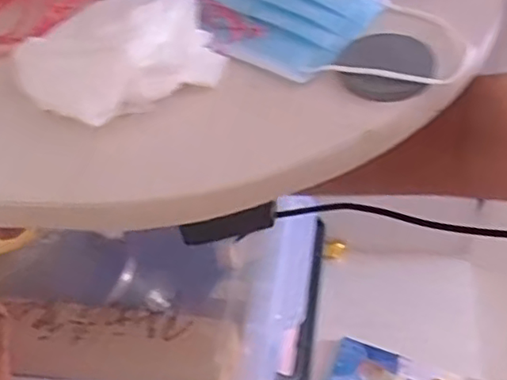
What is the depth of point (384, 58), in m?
0.292
